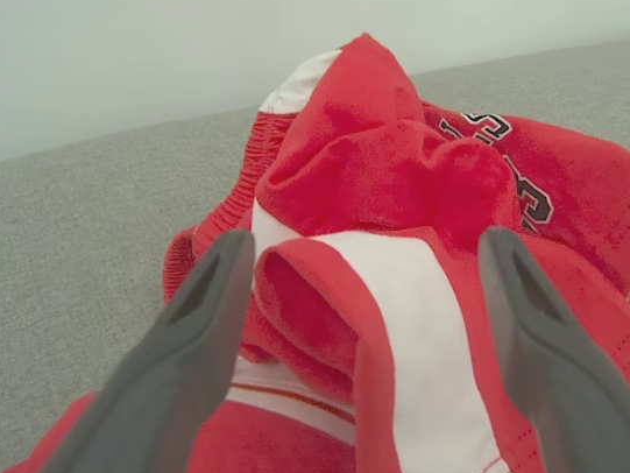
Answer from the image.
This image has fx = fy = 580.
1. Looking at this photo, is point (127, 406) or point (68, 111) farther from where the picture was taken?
Point (68, 111)
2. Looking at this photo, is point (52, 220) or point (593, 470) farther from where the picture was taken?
Point (52, 220)
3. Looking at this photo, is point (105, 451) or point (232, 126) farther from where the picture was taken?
Point (232, 126)
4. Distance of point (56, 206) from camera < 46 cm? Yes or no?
Yes
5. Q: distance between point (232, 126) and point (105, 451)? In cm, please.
Approximately 31 cm
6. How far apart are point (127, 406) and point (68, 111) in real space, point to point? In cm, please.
Approximately 45 cm
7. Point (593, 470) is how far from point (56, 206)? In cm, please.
Approximately 30 cm
